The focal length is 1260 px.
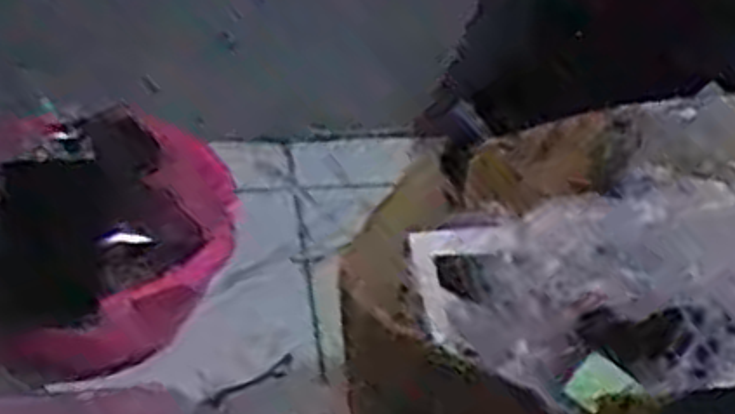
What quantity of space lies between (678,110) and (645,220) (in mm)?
138

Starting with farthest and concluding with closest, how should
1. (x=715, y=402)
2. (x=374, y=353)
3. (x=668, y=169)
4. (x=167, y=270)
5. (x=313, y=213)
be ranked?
(x=313, y=213), (x=167, y=270), (x=668, y=169), (x=374, y=353), (x=715, y=402)

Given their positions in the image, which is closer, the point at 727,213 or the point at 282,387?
the point at 727,213

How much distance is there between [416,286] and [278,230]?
369 millimetres

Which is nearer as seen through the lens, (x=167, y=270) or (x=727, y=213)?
(x=727, y=213)

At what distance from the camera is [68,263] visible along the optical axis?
0.897m

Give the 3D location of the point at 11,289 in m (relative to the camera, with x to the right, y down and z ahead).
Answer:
(-0.250, 0.058, 0.887)

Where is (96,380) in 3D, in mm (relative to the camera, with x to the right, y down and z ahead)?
(-201, 128, 935)

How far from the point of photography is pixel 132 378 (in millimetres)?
948

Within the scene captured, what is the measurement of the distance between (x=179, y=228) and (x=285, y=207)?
19.1cm

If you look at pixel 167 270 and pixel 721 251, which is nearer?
pixel 721 251

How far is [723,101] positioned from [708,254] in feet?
0.532

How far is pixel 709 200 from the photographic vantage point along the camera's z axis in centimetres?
68.1

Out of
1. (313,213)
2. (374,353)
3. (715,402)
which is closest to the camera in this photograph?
(715,402)

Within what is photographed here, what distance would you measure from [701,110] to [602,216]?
0.496 ft

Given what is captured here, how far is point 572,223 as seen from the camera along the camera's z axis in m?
0.677

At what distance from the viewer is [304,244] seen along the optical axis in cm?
105.4

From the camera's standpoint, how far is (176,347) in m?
0.956

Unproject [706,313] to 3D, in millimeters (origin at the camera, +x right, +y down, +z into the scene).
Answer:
(171, 54, 635)

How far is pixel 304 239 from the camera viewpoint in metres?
1.053

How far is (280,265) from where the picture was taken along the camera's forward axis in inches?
40.92

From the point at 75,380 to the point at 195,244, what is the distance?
0.480ft

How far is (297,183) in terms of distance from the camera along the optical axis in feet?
3.600
